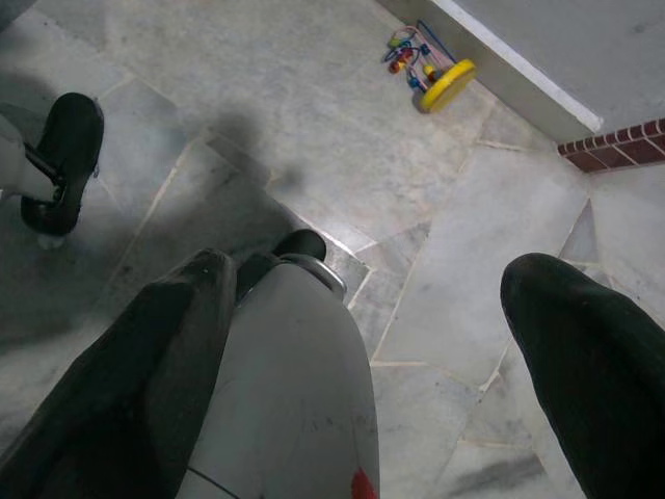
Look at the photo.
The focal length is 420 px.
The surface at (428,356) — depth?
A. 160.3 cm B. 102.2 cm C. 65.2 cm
C

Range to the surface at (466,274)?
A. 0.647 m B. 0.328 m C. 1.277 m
A

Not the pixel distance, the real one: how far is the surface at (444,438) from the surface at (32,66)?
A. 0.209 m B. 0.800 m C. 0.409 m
B

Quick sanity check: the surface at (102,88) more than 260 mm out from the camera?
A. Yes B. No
A

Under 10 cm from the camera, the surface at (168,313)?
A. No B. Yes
B

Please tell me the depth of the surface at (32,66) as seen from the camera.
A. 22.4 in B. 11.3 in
A

